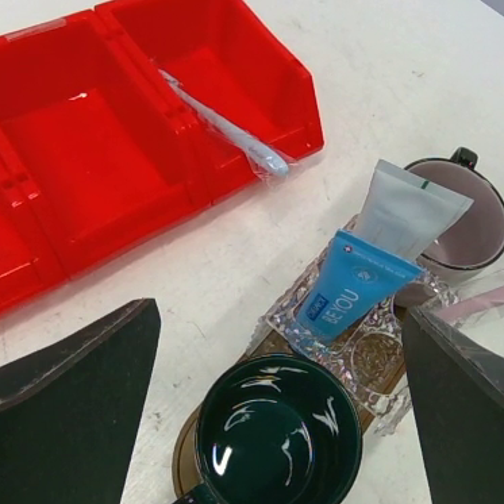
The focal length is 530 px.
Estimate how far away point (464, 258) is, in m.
0.408
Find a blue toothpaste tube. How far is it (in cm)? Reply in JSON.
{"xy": [360, 274], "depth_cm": 27.3}
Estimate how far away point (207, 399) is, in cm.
27.5
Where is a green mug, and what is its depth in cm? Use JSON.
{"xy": [279, 430], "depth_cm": 34.1}
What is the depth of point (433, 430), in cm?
11.5
